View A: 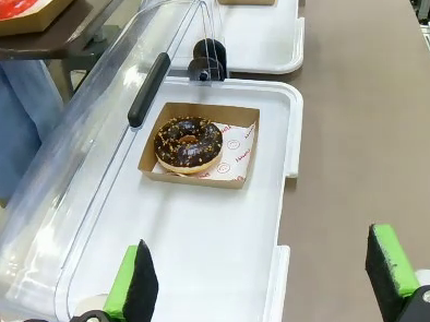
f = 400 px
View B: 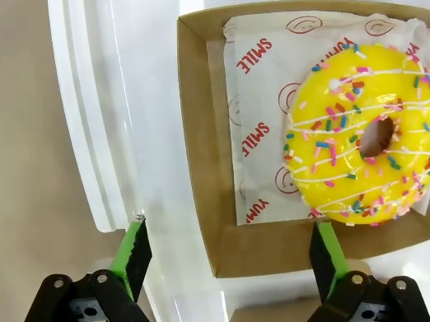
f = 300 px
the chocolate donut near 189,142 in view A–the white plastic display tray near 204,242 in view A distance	15.1 cm.
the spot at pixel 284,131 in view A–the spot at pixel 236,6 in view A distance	38.9 cm.
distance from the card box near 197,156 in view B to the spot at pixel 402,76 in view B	10.3 cm.
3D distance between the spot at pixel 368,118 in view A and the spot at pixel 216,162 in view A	28.5 cm.
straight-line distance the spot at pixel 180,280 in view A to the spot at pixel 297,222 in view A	16.9 cm.
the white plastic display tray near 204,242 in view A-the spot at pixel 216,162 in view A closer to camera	The white plastic display tray near 204,242 in view A.
